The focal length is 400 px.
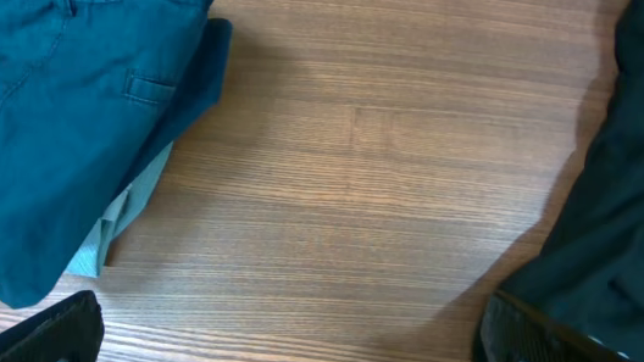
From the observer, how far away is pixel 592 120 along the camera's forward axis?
0.426m

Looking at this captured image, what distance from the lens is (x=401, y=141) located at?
15.44 inches

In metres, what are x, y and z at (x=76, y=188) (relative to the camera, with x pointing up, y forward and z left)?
(-0.004, 0.209, 0.136)

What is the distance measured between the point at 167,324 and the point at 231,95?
215mm

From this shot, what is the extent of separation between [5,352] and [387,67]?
0.387 meters

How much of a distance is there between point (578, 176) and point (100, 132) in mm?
433

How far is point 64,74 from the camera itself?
204mm

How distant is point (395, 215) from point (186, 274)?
0.199 metres

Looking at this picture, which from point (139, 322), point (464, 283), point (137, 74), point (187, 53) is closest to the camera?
point (137, 74)

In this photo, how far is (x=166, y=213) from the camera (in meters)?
0.349

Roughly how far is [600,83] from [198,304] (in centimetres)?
46.6

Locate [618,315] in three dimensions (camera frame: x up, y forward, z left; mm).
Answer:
(-124, 384, -274)

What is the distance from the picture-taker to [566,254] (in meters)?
0.385

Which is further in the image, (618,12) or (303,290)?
(618,12)

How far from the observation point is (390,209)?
38.0 cm

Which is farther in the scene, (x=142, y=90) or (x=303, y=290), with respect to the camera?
(x=303, y=290)

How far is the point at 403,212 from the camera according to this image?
38.1 cm

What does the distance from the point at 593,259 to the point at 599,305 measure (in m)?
0.042

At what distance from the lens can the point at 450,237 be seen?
384mm

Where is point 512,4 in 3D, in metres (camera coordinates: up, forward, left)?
(0.192, 0.435, -0.206)

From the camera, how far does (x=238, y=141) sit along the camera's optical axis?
0.369 meters

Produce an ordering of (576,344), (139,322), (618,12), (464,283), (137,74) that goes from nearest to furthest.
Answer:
(576,344) < (137,74) < (139,322) < (464,283) < (618,12)
